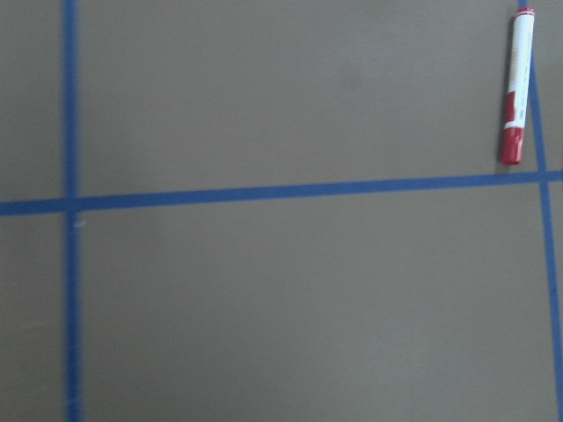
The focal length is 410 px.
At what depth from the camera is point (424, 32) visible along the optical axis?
356 millimetres

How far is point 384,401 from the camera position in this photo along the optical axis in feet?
1.075

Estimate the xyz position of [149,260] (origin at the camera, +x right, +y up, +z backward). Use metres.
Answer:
(-0.097, -0.035, -0.299)

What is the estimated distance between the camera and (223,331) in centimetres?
30.6

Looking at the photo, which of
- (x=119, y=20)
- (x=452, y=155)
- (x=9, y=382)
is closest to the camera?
(x=9, y=382)

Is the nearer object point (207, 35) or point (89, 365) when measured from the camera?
point (89, 365)

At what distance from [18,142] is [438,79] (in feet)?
1.105

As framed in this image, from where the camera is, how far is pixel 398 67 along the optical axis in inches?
13.74

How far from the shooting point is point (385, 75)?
34.6 centimetres

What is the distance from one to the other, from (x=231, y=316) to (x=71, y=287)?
11.6cm

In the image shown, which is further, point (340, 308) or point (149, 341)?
point (340, 308)

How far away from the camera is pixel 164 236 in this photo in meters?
0.302

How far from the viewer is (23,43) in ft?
0.958

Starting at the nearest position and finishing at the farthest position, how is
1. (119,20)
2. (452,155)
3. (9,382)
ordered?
(9,382) → (119,20) → (452,155)

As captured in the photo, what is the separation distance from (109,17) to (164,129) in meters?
0.093

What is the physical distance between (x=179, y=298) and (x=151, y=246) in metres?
0.044

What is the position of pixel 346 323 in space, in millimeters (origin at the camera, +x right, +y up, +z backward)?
(52, -89, -326)

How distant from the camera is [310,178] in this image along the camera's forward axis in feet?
1.073

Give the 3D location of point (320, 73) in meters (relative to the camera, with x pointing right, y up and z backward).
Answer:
(0.032, 0.114, -0.334)

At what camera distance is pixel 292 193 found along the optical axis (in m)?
0.323

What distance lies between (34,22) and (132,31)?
0.068 m

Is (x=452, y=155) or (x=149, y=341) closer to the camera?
(x=149, y=341)

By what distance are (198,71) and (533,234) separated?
320 millimetres
